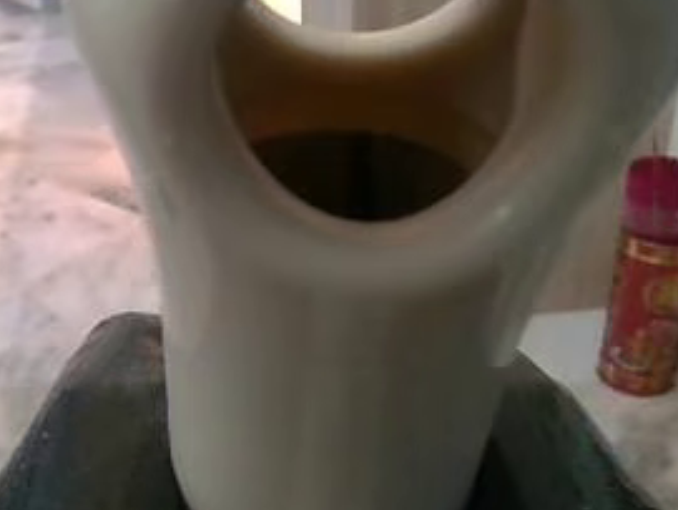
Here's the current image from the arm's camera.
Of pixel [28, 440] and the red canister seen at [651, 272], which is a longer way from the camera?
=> The red canister seen at [651, 272] lies farther out.
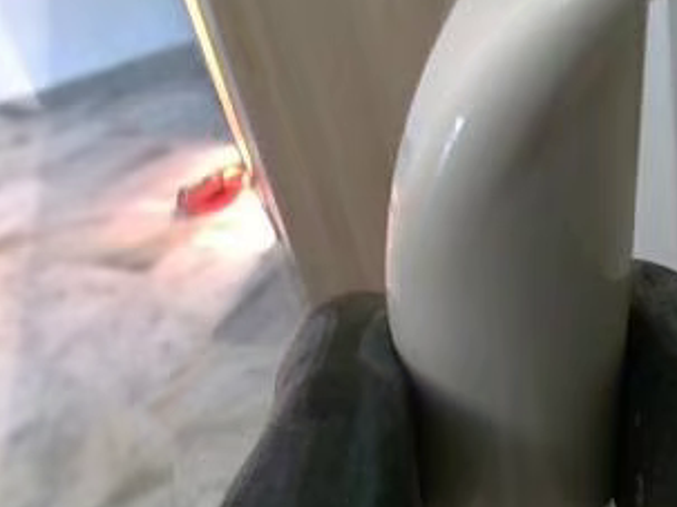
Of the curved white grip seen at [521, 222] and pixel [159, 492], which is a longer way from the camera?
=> Pixel [159, 492] lies farther out.
